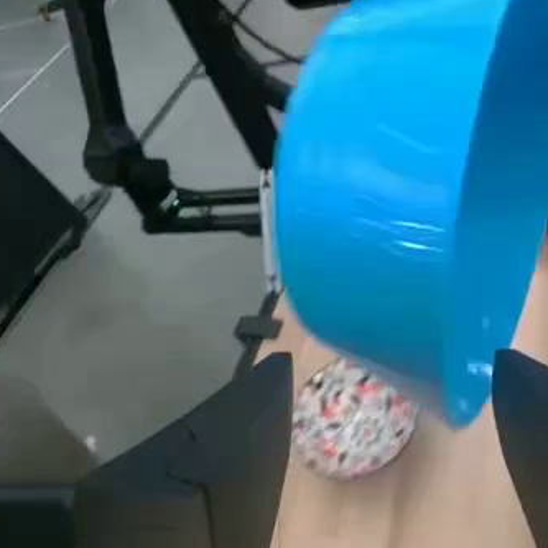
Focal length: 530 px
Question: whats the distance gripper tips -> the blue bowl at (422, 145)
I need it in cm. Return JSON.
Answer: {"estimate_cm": 4.7}

